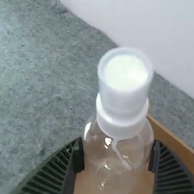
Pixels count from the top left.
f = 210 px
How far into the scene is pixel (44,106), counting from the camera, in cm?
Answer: ~30.1 cm
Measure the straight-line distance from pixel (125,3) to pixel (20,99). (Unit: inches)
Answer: ~8.6 in
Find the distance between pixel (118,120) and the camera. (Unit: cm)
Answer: ~8.7 cm
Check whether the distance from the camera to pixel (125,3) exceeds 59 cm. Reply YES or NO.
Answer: NO
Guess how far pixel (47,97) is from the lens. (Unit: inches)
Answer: ~12.2 in
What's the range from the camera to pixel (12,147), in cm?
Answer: ~26.2 cm
